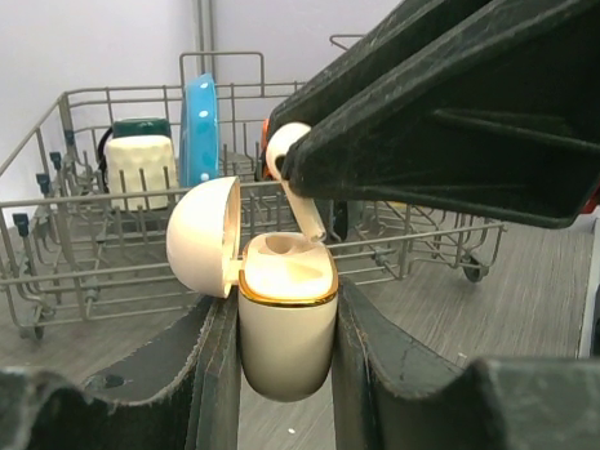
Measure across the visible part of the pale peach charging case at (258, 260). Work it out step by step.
Physical size ~ 4.9 cm
Edges: (205, 182), (329, 364)
Size in pixels = sqrt((329 - 205)**2 + (364 - 182)**2) = 220 px
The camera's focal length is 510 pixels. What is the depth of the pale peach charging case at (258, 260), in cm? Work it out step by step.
Distance = focal length * physical size / size in pixels = 510 * 4.9 / 220 = 11.4 cm
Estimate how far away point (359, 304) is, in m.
0.115
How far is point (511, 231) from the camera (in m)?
0.716
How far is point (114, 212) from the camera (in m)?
0.646
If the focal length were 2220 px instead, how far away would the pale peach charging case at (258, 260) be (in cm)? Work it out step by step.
Distance = focal length * physical size / size in pixels = 2220 * 4.9 / 220 = 49.4 cm
